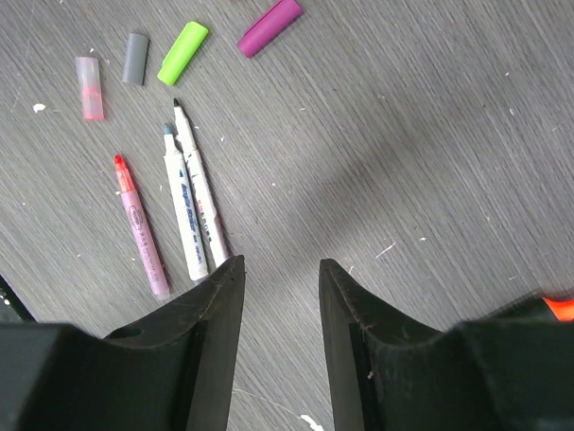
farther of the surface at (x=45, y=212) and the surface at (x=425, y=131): The surface at (x=45, y=212).
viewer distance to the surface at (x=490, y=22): 21 cm.
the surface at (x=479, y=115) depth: 22 cm.
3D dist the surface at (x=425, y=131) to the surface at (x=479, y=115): 3 cm.
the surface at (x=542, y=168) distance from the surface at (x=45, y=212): 34 cm.
